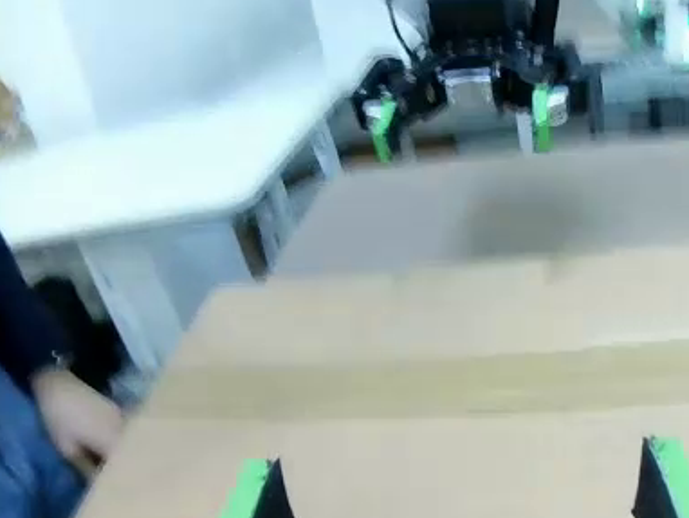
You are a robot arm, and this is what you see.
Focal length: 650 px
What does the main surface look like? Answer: It is a plain, light brown surface with a darker tan strip running across it.
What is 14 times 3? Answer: 42
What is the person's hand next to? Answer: The hand is next to the left edge of the light brown surface.
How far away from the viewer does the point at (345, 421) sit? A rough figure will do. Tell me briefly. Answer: The depth is 324 millimetres.
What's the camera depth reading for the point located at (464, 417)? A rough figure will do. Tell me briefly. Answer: Somewhere near 306 millimetres.
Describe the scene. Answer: A blurry view shows a light brown, mostly bare surface with a tan strip across it and green-and-black gripper tips at the bottom edge. Beyond it is dark robotic equipment with green-tipped fingers, and a white table stands to the left. Part of a person in dark blue sleeves and blue trousers is visible at the left edge.
